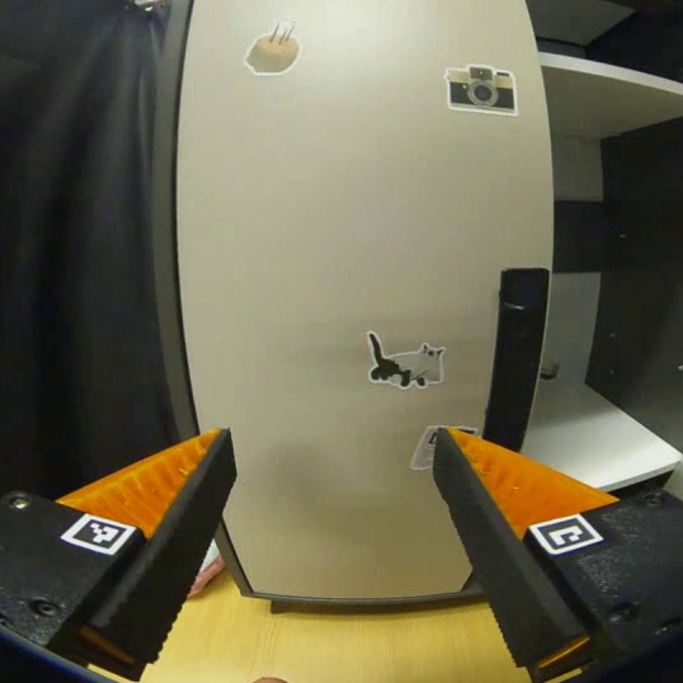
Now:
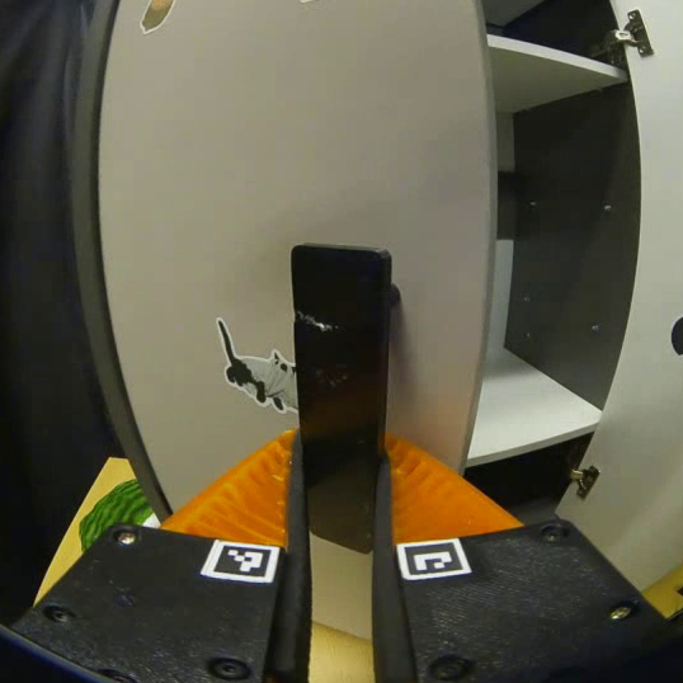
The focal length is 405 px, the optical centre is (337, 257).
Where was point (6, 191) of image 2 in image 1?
[83, 209]
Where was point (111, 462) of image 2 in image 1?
hidden
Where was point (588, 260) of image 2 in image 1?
[678, 298]
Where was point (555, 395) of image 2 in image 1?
[634, 436]
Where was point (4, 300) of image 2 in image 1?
[77, 316]
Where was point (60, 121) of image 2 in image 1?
[138, 141]
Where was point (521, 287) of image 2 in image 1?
[608, 322]
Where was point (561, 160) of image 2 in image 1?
[653, 190]
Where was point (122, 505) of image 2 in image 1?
hidden
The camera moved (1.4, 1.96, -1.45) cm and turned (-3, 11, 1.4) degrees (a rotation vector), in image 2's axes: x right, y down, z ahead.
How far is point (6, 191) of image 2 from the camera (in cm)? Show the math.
In image 1: (83, 209)
Lens distortion: too large to triangulate
Depth by eye: about 59.5 cm
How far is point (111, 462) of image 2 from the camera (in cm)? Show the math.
In image 1: hidden, so can't triangulate
Depth by eye: about 78.9 cm
